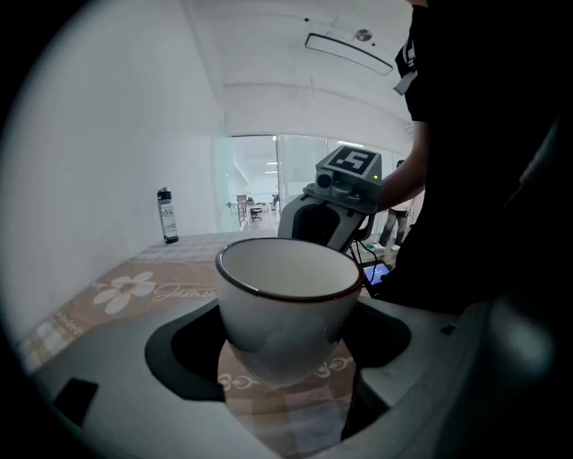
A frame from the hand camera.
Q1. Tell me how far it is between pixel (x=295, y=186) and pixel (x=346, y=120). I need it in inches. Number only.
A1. 78.1

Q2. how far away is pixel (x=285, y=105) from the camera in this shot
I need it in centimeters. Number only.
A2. 210.4

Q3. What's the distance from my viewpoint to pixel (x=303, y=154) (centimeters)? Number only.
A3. 280.2

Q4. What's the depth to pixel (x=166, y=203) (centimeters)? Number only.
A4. 49.1

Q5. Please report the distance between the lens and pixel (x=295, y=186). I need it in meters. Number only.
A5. 3.065

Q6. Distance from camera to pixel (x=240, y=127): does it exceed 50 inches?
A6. yes

